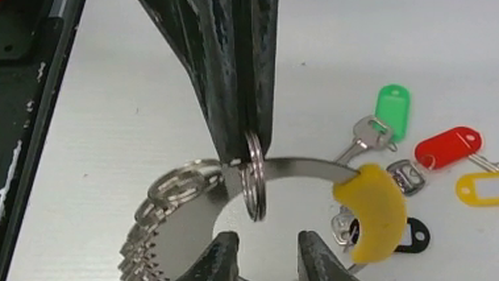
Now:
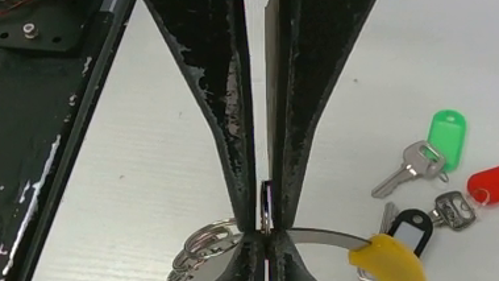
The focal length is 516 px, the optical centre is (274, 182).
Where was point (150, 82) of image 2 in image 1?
[105, 82]
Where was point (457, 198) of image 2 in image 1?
[406, 166]
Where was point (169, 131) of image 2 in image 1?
[128, 127]
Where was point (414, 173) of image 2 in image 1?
[364, 146]
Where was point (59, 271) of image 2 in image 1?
[32, 270]
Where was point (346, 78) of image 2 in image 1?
[295, 63]
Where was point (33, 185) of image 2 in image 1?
out of view
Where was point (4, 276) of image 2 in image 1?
out of view
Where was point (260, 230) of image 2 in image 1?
moved
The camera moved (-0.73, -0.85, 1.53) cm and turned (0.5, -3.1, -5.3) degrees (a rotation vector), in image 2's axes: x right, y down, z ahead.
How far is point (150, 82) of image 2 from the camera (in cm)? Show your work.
Match in image 1: (105, 82)
Lens distortion: small
Without the rotation = (105, 82) rotated by (-0.5, 3.1, 5.3) degrees = (145, 75)
Disparity in y = 75 - 82 = -7 px, too small to triangulate
Depth: about 35.9 cm
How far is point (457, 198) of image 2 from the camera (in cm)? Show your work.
Match in image 1: (406, 166)
Lens distortion: small
Without the rotation = (406, 166) rotated by (-0.5, 3.1, 5.3) degrees = (437, 184)
Disparity in x = 437 - 457 = -20 px
Pixels from centre = 437 - 274 = 163 px
Depth = (focal length * move right - pixels from centre * move ahead) / disparity = (516 * (-0.73) - 163 * 1.53) / (-20) = (-376.68 - 249.39) / (-20) = -626.07 / (-20) = 31.3 cm
